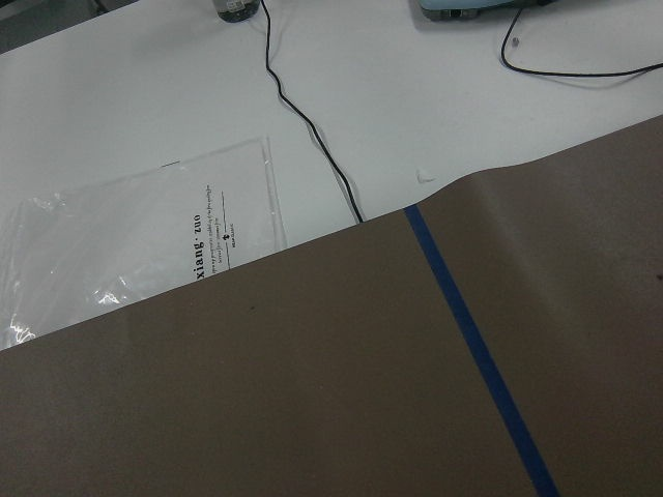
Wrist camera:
distance camera the spot at pixel x=391, y=425
Reply in plain English.

About 285 millimeters.

How far is the spot at pixel x=391, y=425 located from the spot at pixel x=377, y=95? Reply in plain English.

It's about 422 millimeters.

Distance of the spot at pixel x=136, y=421 from the lens? Reply in plain English.

It's about 321 millimeters away.

How far does the camera sit from the spot at pixel x=653, y=479? Reply in plain English.

That's 244 millimeters.

